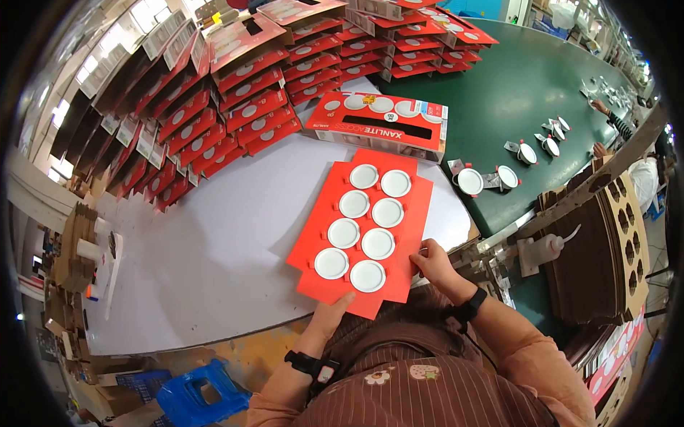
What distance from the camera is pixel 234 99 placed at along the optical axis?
1.504ft

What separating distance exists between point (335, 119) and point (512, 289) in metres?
0.669

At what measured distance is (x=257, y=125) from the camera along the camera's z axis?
566 mm

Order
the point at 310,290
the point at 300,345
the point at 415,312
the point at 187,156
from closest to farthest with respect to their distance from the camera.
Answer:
the point at 300,345
the point at 310,290
the point at 415,312
the point at 187,156

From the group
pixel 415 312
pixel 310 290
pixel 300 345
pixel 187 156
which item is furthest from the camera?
pixel 187 156

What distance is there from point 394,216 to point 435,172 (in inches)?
7.19

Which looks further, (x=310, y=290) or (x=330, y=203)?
(x=330, y=203)

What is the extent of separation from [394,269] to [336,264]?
0.121 metres

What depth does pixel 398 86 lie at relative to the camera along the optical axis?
0.715m

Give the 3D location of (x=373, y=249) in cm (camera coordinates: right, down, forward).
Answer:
(6.7, 7.7, 47.0)

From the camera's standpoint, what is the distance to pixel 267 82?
455 mm

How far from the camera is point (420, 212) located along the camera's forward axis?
494 millimetres

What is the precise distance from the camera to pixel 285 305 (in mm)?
493

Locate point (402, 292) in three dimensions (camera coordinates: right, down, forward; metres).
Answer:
(0.122, 0.160, 0.419)

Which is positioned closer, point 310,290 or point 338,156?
point 310,290

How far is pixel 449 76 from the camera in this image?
2.338 ft

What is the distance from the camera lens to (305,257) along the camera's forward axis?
0.467m

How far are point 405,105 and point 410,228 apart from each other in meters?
0.366

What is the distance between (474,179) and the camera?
1.636 feet

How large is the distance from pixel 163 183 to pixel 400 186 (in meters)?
0.658

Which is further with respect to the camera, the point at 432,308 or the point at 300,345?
the point at 432,308

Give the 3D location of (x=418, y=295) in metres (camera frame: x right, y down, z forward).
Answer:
(0.182, 0.194, 0.480)

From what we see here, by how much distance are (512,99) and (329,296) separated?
1090 mm
